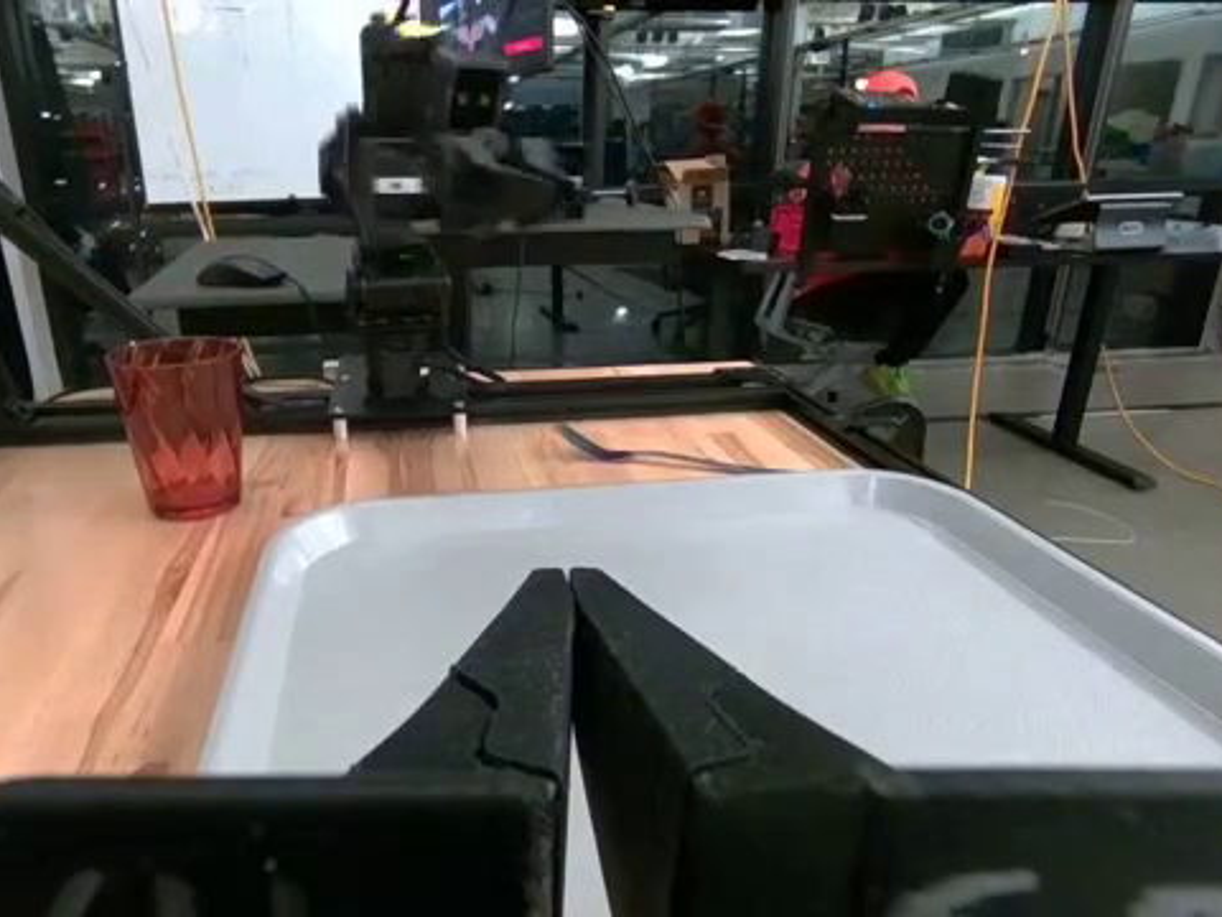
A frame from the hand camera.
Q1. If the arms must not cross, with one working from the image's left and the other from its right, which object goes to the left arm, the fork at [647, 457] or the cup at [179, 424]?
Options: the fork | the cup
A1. the cup

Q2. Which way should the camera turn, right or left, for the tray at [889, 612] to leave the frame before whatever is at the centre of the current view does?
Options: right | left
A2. left

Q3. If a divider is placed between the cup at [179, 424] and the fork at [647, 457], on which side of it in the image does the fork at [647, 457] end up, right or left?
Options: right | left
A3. right

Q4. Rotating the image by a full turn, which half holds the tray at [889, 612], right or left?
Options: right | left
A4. right

